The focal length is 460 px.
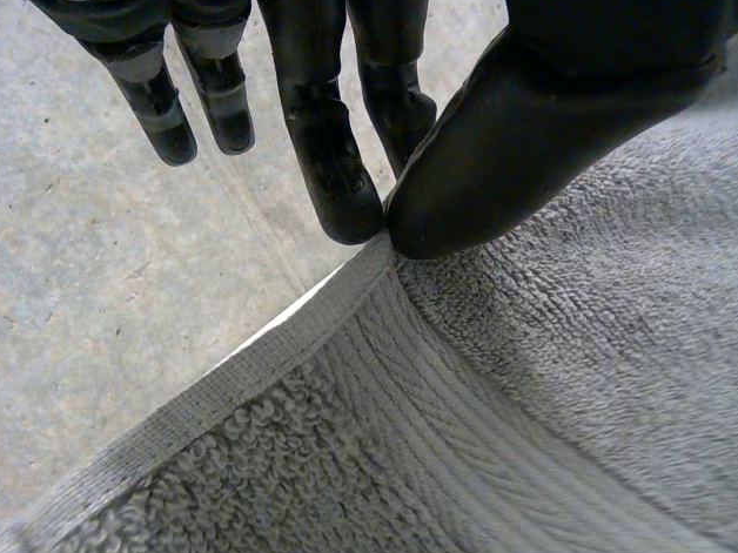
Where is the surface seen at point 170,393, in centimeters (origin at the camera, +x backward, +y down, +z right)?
(-53.5, 13.7, -23.1)

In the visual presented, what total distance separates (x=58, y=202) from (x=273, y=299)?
0.260m

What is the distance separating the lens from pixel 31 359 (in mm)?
460

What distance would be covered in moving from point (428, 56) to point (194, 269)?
0.523 m

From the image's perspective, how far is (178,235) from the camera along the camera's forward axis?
0.543m

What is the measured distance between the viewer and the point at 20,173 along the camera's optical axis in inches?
18.01

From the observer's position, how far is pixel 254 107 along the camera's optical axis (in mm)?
598

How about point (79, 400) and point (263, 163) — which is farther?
point (263, 163)

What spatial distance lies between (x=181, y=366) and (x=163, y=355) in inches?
0.98

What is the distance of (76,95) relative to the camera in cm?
48.5

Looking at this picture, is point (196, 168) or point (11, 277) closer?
point (11, 277)

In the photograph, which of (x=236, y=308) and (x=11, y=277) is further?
(x=236, y=308)

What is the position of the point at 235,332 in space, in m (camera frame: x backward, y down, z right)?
(-0.581, 0.071, -0.168)

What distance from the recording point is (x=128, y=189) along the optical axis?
20.19 inches

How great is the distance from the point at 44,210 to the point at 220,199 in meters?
0.182

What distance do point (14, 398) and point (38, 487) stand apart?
0.314ft

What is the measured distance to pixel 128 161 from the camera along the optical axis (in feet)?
1.684

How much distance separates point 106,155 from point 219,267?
17.1cm

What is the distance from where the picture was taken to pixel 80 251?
48.6cm

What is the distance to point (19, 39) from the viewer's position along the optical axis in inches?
18.06

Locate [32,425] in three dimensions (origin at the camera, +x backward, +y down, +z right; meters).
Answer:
(-0.460, 0.150, -0.339)
